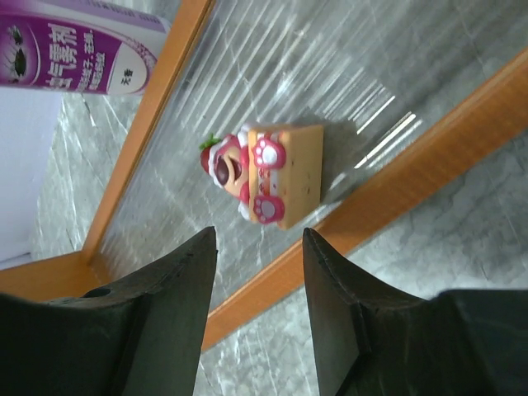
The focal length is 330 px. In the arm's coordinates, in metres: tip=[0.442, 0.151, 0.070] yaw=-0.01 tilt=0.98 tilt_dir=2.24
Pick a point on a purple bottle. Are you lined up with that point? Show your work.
Purple bottle: at (76, 45)
Spot straight below the gripper: (281, 229)
Error right in the picture ≈ -0.133 m
Error up in the picture ≈ 0.103 m
Picture right, in the arm's axes = (cos(yaw), sin(yaw)) = (cos(-0.01), sin(-0.01)) = (1.000, -0.010)
Picture up, in the arm's axes = (-sin(yaw), cos(yaw)) = (0.010, 1.000)
Move = error right · picture right + error up · picture up = -0.133 · (1.000, -0.010) + 0.103 · (0.010, 1.000) = (-0.132, 0.104) m
Goal = tip + move = (0.442, 0.151) + (-0.132, 0.104) = (0.310, 0.255) m
Length of the move = √((-0.132)² + 0.104²) = 0.168 m
Lined up (within 0.02 m)? 0.168 ≥ 0.02, so no
